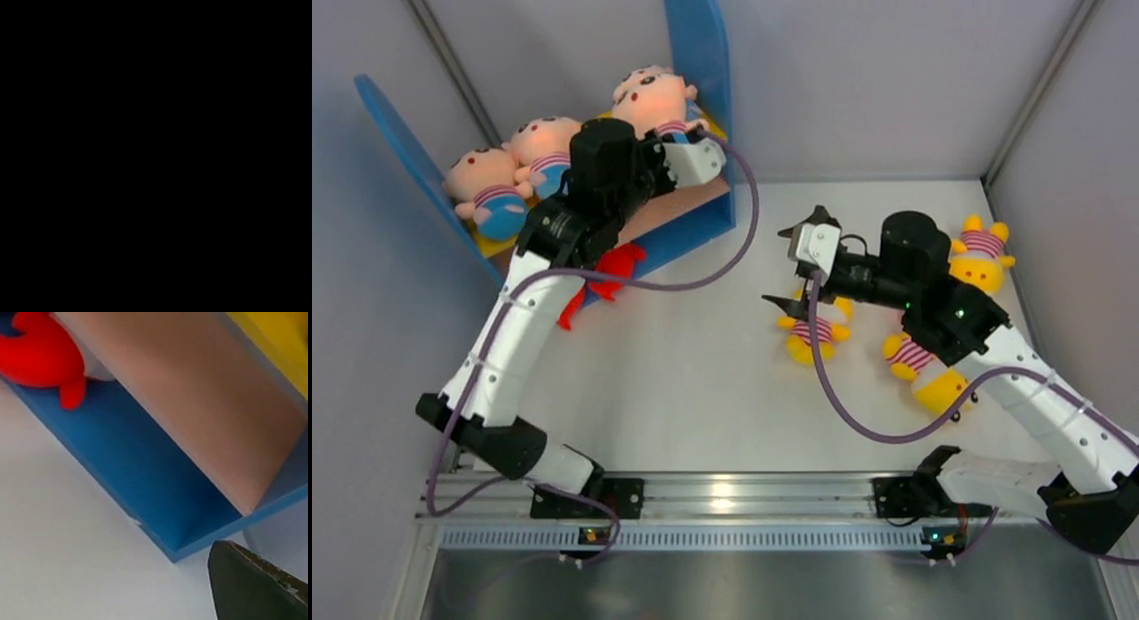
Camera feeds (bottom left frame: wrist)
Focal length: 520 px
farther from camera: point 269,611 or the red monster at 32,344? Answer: the red monster at 32,344
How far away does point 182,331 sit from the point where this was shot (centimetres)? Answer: approximately 61.7cm
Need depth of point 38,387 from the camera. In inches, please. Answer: approximately 23.7in
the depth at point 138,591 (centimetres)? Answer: approximately 58.9cm
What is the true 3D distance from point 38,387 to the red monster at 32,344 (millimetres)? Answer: approximately 49mm
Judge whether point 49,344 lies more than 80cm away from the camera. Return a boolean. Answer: false
